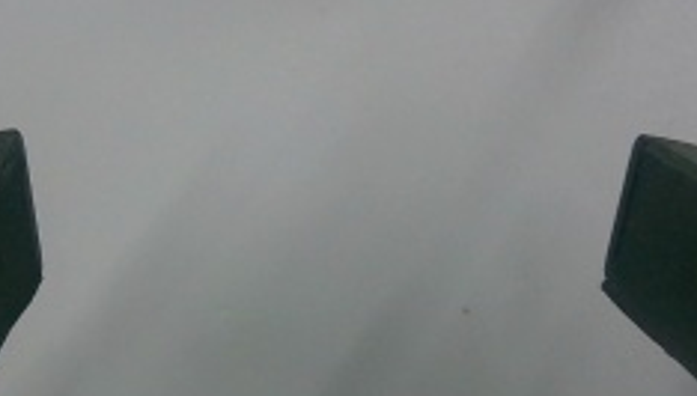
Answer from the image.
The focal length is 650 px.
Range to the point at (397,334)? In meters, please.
0.143

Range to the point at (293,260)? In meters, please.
0.155

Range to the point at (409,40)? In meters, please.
0.185

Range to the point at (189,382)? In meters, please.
0.144

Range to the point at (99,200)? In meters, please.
0.173

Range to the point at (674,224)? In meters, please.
0.087

